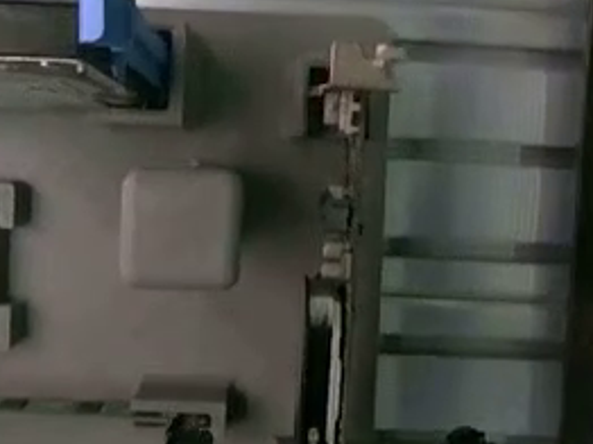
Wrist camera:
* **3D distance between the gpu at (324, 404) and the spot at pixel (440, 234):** 109 millimeters
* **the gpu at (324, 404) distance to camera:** 285 millimeters
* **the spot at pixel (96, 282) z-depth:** 357 millimeters
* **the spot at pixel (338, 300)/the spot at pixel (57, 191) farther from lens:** the spot at pixel (57, 191)
